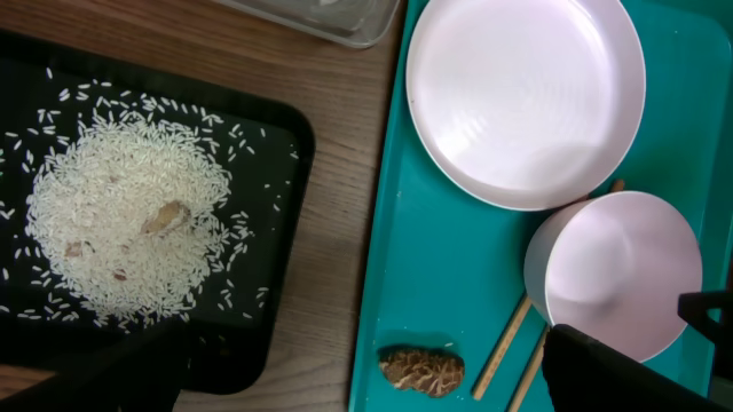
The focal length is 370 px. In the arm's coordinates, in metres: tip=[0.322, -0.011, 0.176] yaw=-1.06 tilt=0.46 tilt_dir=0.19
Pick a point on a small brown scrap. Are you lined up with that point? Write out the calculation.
Small brown scrap: pixel (426, 371)
Where the gripper would land: (328, 246)
Gap right in the picture ≈ 0.070 m
Gap up in the picture ≈ -0.088 m
Picture right, in the arm's axes = (cos(yaw), sin(yaw)) = (cos(-1.06), sin(-1.06)) = (0.489, -0.872)
Picture up, in the arm's axes = (-sin(yaw), cos(yaw)) = (0.872, 0.489)
Move = gap right × picture right + gap up × picture up = 0.070 × (0.489, -0.872) + (-0.088) × (0.872, 0.489) = (-0.043, -0.104) m
Goal = tip + move = (0.322, -0.011) + (-0.043, -0.104) = (0.279, -0.115) m
Length of the move = √((-0.043)² + (-0.104)²) = 0.113 m
Lined up (within 0.02 m)? 0.113 ≥ 0.02, so no
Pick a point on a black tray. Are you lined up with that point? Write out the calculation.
Black tray: pixel (41, 342)
Where the gripper would land: (328, 246)
Gap right in the picture ≈ -0.188 m
Gap up in the picture ≈ -0.062 m
Picture right, in the arm's axes = (cos(yaw), sin(yaw)) = (cos(-1.06), sin(-1.06)) = (0.489, -0.872)
Picture up, in the arm's axes = (-sin(yaw), cos(yaw)) = (0.872, 0.489)
Move = gap right × picture right + gap up × picture up = -0.188 × (0.489, -0.872) + (-0.062) × (0.872, 0.489) = (-0.146, 0.134) m
Goal = tip + move = (0.322, -0.011) + (-0.146, 0.134) = (0.176, 0.123) m
Length of the move = √((-0.146)² + 0.134²) = 0.198 m
Lined up (within 0.02 m)? 0.198 ≥ 0.02, so no
